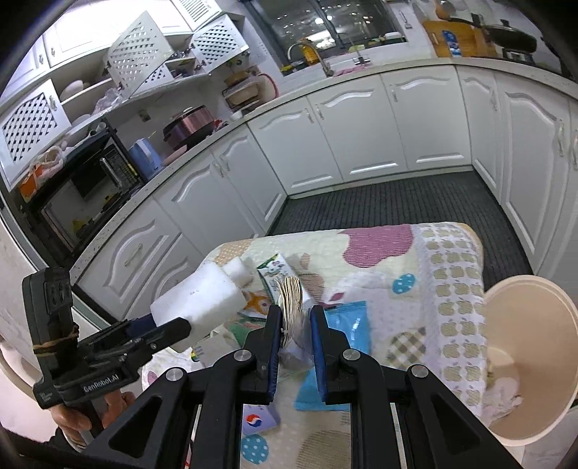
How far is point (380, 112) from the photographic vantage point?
99.7 cm

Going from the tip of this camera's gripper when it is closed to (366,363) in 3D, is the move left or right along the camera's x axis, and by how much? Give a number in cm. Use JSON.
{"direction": "right", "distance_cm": 2.6}

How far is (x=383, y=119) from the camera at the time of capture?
40.20 inches

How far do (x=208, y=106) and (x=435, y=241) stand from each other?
1.974 meters

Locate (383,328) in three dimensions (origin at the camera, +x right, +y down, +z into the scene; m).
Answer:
(0.106, 0.083, 0.233)

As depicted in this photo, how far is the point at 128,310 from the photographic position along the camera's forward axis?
62.7cm

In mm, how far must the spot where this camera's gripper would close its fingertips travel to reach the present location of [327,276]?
206

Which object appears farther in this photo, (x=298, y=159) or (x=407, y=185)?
(x=298, y=159)

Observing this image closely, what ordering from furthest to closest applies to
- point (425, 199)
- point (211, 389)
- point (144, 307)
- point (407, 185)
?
1. point (407, 185)
2. point (425, 199)
3. point (144, 307)
4. point (211, 389)

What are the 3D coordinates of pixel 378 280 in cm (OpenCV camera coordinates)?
(11.7, 3.3, 28.0)

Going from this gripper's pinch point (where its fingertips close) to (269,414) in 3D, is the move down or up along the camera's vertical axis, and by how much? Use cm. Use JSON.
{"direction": "down", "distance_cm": 13.4}

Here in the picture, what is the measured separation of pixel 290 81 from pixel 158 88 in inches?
41.64

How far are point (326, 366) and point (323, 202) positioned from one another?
1.487 metres

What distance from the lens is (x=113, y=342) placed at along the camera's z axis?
0.528ft

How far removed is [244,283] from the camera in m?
0.396

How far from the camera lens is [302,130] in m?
1.239

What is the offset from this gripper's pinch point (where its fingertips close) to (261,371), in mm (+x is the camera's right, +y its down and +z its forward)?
(-12, 5, -57)

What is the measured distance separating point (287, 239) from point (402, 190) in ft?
3.568

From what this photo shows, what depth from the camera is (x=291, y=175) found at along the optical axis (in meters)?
1.538

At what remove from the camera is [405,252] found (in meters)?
0.285

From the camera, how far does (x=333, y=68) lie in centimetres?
116.7

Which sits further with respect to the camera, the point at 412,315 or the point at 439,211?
the point at 439,211

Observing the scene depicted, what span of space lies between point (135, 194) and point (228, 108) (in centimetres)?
133.7

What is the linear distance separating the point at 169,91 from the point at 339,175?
1.327m

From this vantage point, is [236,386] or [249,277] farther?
[249,277]

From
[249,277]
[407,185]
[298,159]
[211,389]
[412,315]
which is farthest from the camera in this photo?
[298,159]

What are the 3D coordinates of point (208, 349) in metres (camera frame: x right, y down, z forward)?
(-0.092, 0.104, 0.223)
